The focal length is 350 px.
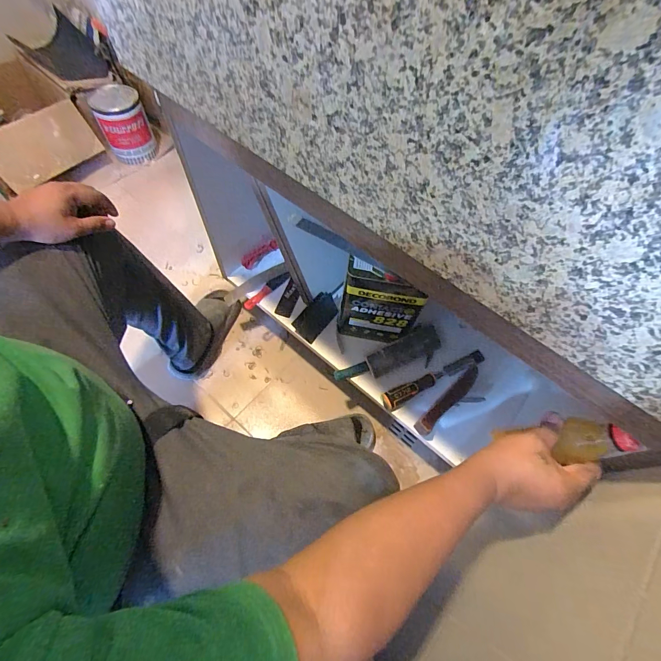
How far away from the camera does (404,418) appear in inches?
30.44

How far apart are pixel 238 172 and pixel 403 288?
0.384 metres

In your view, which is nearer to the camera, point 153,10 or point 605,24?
point 605,24

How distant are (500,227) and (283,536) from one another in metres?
0.355

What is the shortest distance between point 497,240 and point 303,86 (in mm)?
210

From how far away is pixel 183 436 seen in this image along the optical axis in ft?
1.407

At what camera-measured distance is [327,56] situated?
0.871 ft

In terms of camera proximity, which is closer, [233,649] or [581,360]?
[233,649]

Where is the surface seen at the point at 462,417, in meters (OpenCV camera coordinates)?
(0.301, 0.199, 0.799)

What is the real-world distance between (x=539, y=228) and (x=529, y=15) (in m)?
0.121

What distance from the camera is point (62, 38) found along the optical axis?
131.5cm

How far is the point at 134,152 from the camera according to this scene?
1343mm

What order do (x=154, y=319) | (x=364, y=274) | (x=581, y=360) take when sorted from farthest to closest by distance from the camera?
(x=154, y=319)
(x=364, y=274)
(x=581, y=360)

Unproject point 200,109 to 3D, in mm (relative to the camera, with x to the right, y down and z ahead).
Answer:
(-158, -269, 424)

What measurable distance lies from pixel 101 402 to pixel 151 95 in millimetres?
1471

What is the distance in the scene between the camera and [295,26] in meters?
0.268

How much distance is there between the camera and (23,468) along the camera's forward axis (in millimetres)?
234

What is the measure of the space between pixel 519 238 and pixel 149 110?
5.433 ft

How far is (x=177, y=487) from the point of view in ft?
1.256

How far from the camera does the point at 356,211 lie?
0.361m

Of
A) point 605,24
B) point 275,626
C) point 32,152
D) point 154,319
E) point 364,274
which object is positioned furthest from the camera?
point 32,152

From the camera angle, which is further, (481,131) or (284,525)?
(284,525)

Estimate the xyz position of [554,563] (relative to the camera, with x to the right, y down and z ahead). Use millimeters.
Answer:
(256, 266, 399)
